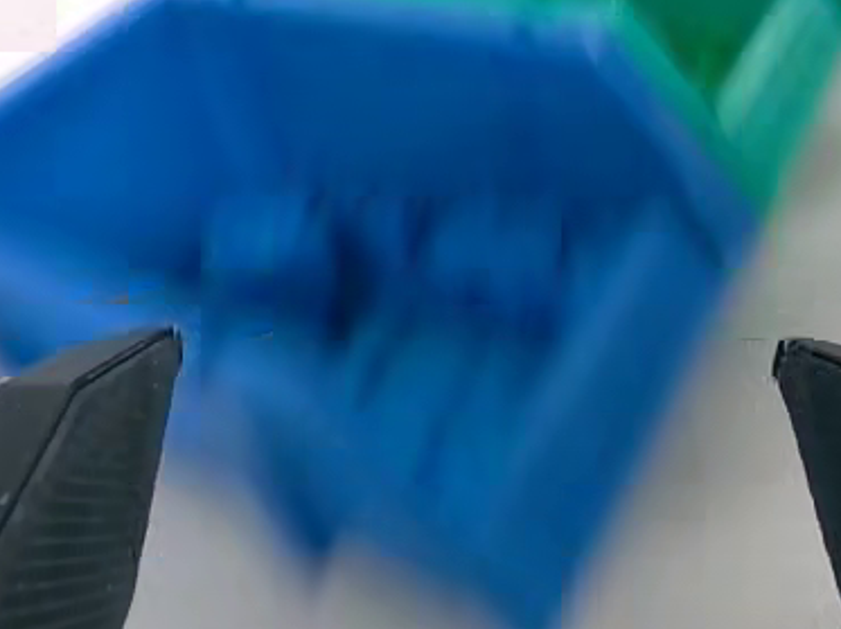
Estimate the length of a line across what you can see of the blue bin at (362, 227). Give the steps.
Real size ≈ 17.1 cm
Endpoints: (44, 64), (675, 389)
Apparent size = √((675 − 44)² + (389 − 64)²) = 710 px
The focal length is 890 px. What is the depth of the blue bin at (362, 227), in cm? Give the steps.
Distance from the camera = focal length × real size / apparent size = 890 × 17.1 / 710 = 21.4 cm
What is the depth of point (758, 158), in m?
0.220
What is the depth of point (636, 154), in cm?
19.9
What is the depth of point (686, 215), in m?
0.198
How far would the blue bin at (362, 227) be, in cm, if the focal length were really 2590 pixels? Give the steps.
Distance from the camera = focal length × real size / apparent size = 2590 × 17.1 / 710 = 62.4 cm
